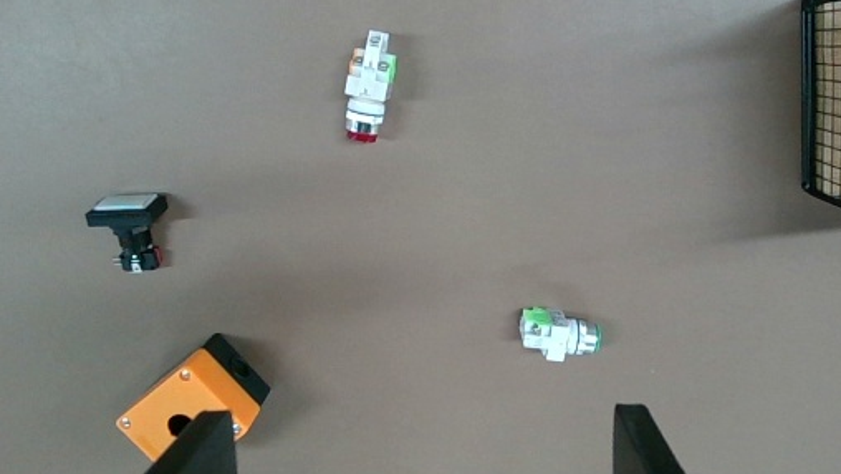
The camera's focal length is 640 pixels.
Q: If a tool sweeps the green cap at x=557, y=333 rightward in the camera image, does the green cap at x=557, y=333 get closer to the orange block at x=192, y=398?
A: No
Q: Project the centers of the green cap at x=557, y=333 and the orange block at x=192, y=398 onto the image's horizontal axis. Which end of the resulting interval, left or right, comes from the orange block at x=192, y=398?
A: Left
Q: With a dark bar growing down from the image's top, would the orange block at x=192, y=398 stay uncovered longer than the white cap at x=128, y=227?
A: Yes
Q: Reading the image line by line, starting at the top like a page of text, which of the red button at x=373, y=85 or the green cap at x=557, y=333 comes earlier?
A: The red button
